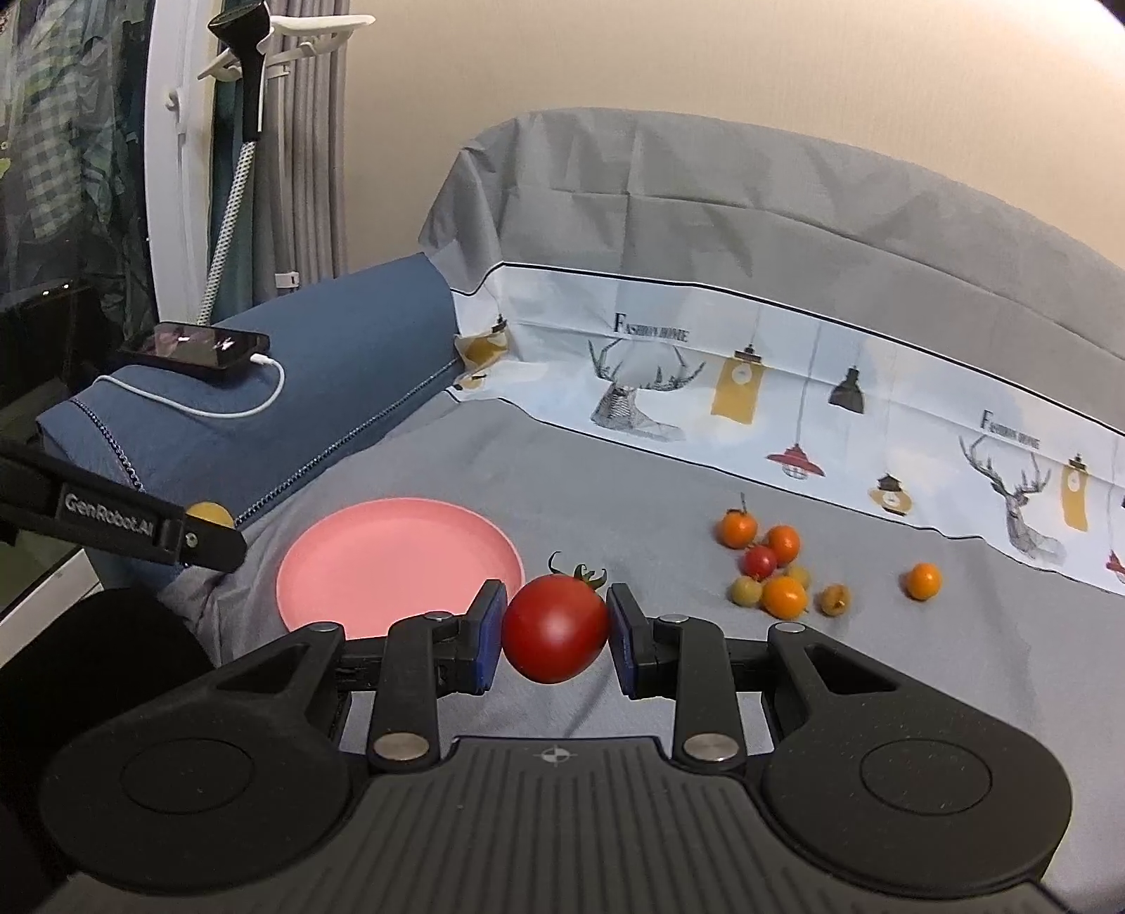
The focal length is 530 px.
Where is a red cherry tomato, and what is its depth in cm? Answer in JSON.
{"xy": [556, 623], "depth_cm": 12.4}
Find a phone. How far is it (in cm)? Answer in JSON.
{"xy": [209, 353], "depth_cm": 38.7}
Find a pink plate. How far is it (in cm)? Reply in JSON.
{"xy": [377, 563], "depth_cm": 42.9}
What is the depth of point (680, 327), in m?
0.710
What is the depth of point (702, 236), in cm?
67.1
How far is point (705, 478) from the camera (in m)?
0.603
